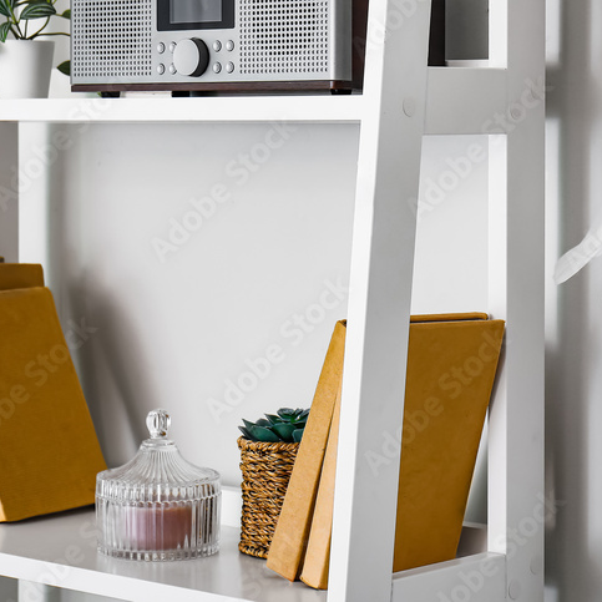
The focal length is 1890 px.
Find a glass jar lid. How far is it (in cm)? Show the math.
Location: (157, 471)
Endpoints: (97, 477), (216, 470)
Apparent size = sqrt((216 - 97)^2 + (477 - 470)^2) = 119 px
True size: about 10.5 cm
Depth = focal length * true size / apparent size = 1890 * 10.5 / 119 = 166.8 cm
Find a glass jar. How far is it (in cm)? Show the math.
Location: (158, 502)
Endpoints: (157, 409), (160, 560)
Apparent size = sqrt((160 - 157)^2 + (560 - 409)^2) = 151 px
True size: about 13.2 cm
Depth = focal length * true size / apparent size = 1890 * 13.2 / 151 = 165.2 cm
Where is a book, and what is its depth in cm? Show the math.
Location: (425, 441)
Endpoints: (325, 586), (480, 314)
Apparent size = sqrt((480 - 325)^2 + (586 - 314)^2) = 313 px
True size: about 25.4 cm
Depth = focal length * true size / apparent size = 1890 * 25.4 / 313 = 153.4 cm
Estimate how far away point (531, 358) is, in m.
1.587
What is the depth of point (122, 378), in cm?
192.7
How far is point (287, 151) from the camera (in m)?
1.820
